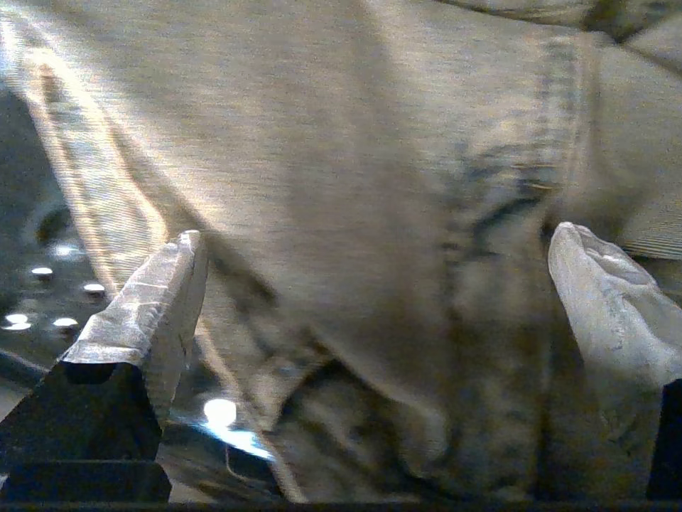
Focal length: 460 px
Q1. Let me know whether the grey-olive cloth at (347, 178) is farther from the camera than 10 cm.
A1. Yes

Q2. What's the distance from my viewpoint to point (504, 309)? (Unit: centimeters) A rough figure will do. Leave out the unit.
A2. 16

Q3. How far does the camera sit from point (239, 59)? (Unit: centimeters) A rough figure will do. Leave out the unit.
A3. 15

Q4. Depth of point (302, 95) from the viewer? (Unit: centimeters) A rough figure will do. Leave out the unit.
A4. 15

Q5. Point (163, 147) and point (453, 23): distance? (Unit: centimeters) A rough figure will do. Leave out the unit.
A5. 11

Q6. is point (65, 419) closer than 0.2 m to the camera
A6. Yes

